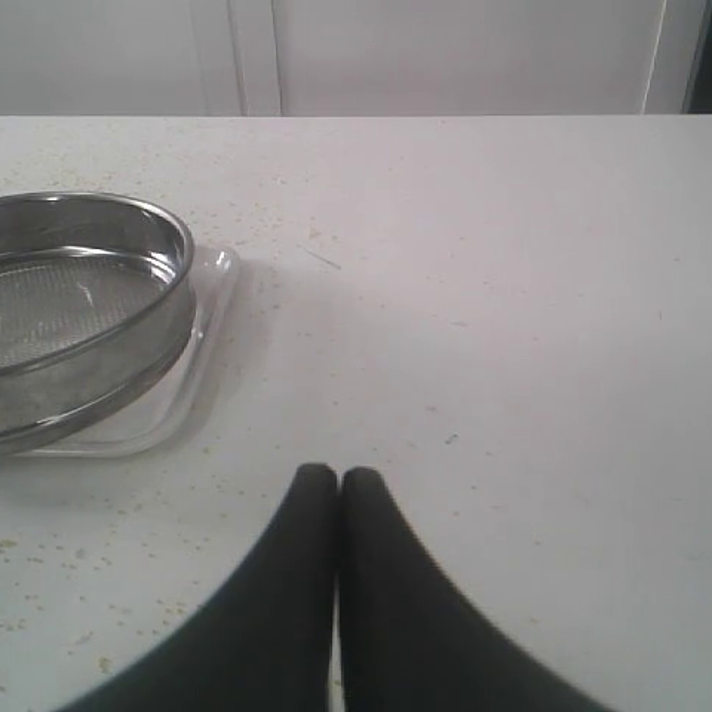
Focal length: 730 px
which way would the sieve at (14, 318) have to go, left or right, to be in the middle of the frame horizontally?
A. left
B. right

B

Seen in the photo, is the tray at (206, 318) positioned left or right of the sieve at (14, 318)?
A. left
B. right

B

